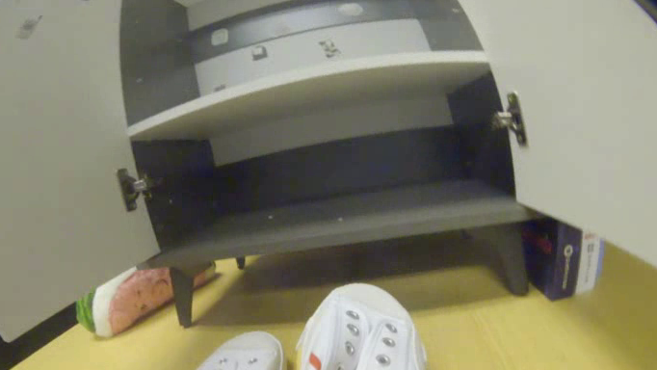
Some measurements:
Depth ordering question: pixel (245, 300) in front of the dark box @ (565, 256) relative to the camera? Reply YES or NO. NO
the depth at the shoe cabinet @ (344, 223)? Close to 355 millimeters.
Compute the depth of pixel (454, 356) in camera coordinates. Approximately 237 millimeters.
